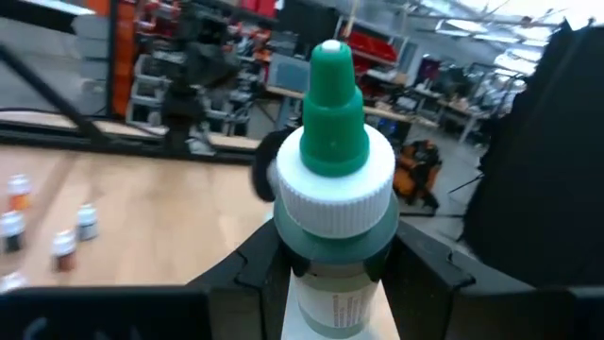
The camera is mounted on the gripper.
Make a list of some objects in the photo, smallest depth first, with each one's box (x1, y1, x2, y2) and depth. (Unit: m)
small paint bottle: [53, 230, 76, 272]; 0.344 m
small paint bottle: [0, 211, 25, 253]; 0.347 m
small paint bottle: [77, 204, 98, 241]; 0.394 m
small paint bottle: [8, 174, 31, 211]; 0.409 m
wooden workbench: [0, 146, 397, 339]; 0.480 m
black curtain: [462, 26, 604, 286]; 2.060 m
gray monitor: [267, 53, 310, 93]; 2.310 m
wooden workbench: [266, 86, 437, 128]; 2.754 m
orange black machine: [394, 140, 442, 211]; 2.884 m
wooden workbench: [437, 99, 481, 116]; 5.541 m

